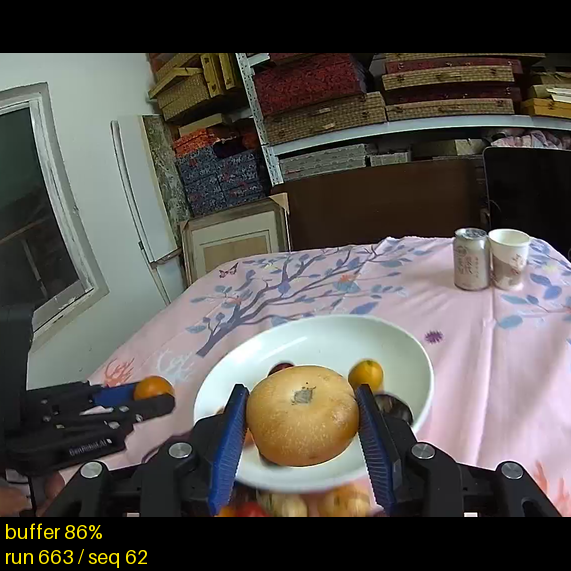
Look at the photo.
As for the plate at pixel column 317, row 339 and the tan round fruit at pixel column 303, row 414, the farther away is the plate.
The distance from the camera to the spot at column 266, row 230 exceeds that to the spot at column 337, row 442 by 1319 millimetres.
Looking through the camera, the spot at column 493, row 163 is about 862 millimetres away.
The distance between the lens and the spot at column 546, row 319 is 301 millimetres.
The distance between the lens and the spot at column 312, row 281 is 623 millimetres.
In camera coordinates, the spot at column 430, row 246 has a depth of 621 millimetres.
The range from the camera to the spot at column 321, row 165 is 1305 millimetres.
